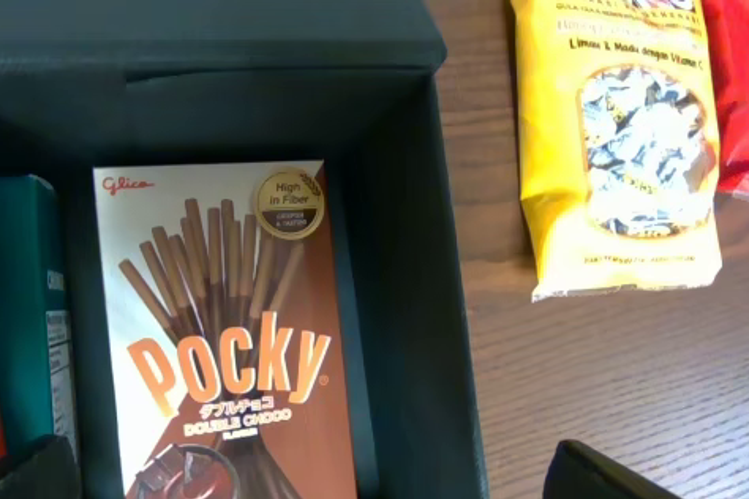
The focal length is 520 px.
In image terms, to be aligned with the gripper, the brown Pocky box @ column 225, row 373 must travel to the right.
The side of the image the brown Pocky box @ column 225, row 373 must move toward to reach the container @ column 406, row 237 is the right.
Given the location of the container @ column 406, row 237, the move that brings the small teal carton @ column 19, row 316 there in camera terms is 108 mm right, 23 mm up and 13 mm forward.
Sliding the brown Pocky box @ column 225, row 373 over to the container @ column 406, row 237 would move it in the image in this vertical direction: up.
